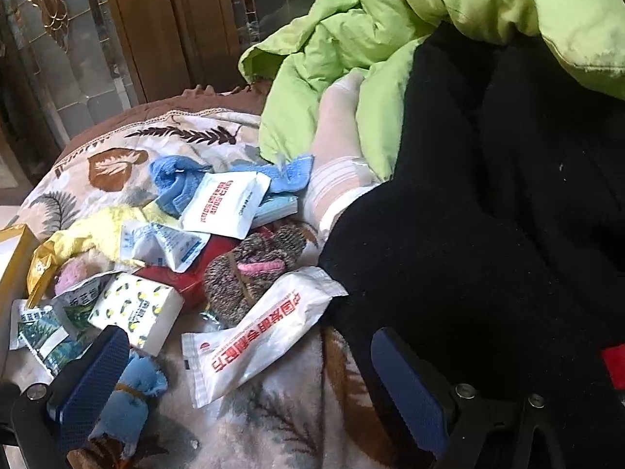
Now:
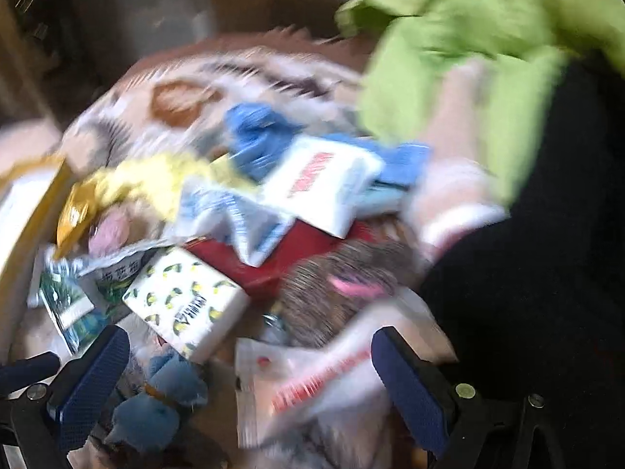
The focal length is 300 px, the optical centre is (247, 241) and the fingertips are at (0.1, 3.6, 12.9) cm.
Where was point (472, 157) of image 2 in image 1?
[351, 153]
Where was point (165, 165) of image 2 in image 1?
[108, 215]
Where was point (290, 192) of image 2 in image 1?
[202, 216]
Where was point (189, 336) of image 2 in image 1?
[140, 330]
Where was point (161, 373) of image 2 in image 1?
[128, 370]
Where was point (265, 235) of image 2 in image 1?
[188, 251]
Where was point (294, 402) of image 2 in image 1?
[229, 361]
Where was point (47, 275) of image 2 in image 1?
[23, 322]
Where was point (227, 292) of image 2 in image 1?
[164, 293]
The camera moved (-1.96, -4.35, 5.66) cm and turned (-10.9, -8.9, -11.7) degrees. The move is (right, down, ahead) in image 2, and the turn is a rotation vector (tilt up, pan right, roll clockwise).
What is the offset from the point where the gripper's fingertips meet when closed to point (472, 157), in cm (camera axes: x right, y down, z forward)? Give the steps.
In image 1: (351, 153)
Lens distortion: too large to triangulate
Depth ≈ 19.8 cm
Right of the camera ≈ 19.6 cm
Down from the camera ≈ -7.3 cm
From the fingertips = (right, down, depth) − fingertips = (19.6, -7.3, 19.8) − (0.1, 3.6, 12.9) = (19.5, -10.9, 6.9) cm
Between the fingers? no
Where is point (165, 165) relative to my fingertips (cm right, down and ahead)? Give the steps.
In image 1: (108, 215)
Lens distortion: small
Corrected for the turn = (108, 215) rotated by (10.9, 8.9, 11.7) degrees = (170, 136)
Disparity in y = 136 − 165 = -29 px
Pixels from centre = 136 − 241 = -105 px
Depth = (focal length × move down − pixels from centre × move ahead) / disparity = (300 × (-4.35) − (-105) × 5.66) / (-29) = (-1305 − (-594.3)) / (-29) = -710.7 / (-29) = 24.5 cm
Right of the camera ≈ -7.1 cm
Down from the camera ≈ -6.5 cm
From the fingertips = (right, down, depth) − fingertips = (-7.1, -6.5, 24.5) − (0.1, 3.6, 12.9) = (-7.2, -10.1, 11.6) cm
Between the fingers? no
